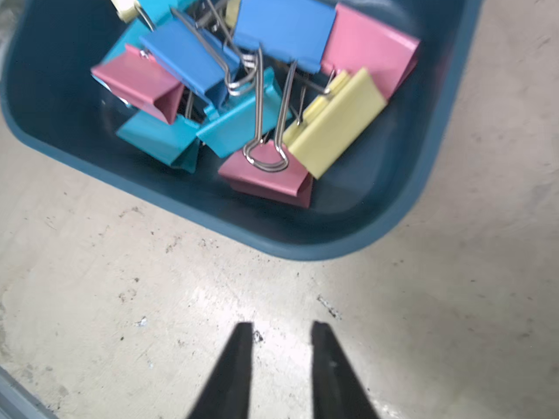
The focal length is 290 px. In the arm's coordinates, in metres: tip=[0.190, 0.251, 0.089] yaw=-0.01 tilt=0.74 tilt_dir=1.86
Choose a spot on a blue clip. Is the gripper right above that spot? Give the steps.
Blue clip: pixel (284, 22)
Where the gripper would land: (318, 304)
Error right in the picture ≈ -0.009 m
Error up in the picture ≈ 0.142 m
Picture right, in the arm's axes = (cos(yaw), sin(yaw)) = (cos(-0.01), sin(-0.01)) = (1.000, -0.010)
Picture up, in the arm's axes = (-sin(yaw), cos(yaw)) = (0.010, 1.000)
Move = error right × picture right + error up × picture up = -0.009 × (1.000, -0.010) + 0.142 × (0.010, 1.000) = (-0.008, 0.142) m
Goal = tip + move = (0.190, 0.251) + (-0.008, 0.142) = (0.182, 0.393) m
Distance to move = √((-0.008)² + 0.142²) = 0.142 m
Lined up (within 0.02 m)? 0.142 ≥ 0.02, so no
